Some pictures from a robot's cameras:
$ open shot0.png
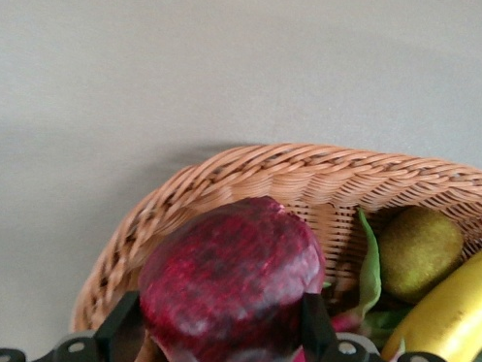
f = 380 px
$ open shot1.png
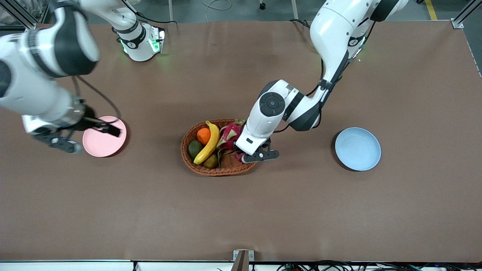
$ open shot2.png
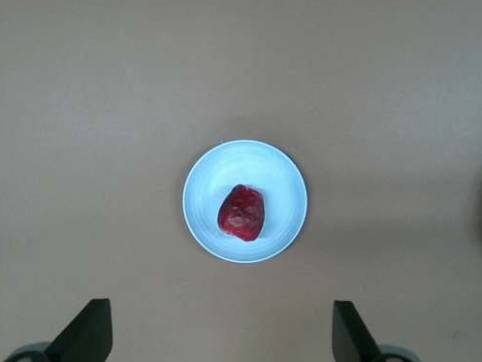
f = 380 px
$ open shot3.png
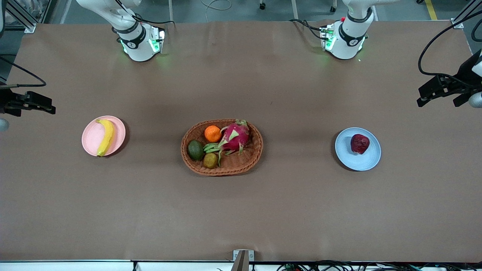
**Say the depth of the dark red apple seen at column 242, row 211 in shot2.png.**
The dark red apple seen at column 242, row 211 in shot2.png sits about 0.544 m away.

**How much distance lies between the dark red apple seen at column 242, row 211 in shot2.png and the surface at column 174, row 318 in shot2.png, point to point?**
Estimated: 0.251 m.

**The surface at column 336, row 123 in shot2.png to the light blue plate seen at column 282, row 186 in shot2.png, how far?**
They're about 0.137 m apart.

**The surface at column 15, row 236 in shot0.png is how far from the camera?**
Depth: 0.252 m.

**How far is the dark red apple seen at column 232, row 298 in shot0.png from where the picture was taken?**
The dark red apple seen at column 232, row 298 in shot0.png sits about 0.126 m away.

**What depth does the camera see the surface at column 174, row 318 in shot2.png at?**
0.651 m or so.

